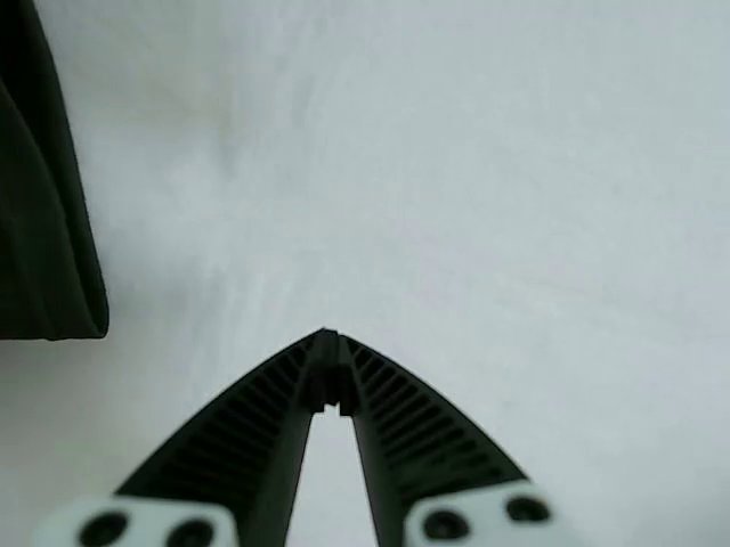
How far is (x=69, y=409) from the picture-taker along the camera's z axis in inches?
8.08

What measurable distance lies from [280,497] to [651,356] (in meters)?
0.163

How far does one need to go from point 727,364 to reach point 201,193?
0.206 meters

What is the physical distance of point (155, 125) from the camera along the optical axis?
0.515 ft

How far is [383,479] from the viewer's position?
0.280 feet

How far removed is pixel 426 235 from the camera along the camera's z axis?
0.572ft

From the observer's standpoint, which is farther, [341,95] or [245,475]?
[341,95]

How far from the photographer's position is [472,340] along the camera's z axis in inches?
7.59

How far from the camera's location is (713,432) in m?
0.216

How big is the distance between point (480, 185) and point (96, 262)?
0.428 feet

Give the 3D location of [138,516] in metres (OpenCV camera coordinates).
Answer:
(-0.032, 0.034, 0.073)

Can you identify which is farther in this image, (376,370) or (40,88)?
(40,88)

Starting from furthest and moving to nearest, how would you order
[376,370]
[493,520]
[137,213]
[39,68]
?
[137,213], [39,68], [376,370], [493,520]

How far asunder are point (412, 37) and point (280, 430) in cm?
11.3

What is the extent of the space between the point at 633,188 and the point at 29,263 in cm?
19.4

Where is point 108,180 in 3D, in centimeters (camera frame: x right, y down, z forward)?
(-8.1, -3.0, 16.4)

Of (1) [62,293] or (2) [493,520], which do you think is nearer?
(2) [493,520]

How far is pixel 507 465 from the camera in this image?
0.285 ft

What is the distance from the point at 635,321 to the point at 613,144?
69mm

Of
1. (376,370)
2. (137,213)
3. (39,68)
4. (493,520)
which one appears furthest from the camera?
(137,213)

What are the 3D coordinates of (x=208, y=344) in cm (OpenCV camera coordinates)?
(-5.8, 2.6, 19.2)

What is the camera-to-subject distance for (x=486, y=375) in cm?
20.0

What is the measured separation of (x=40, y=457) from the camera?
216mm
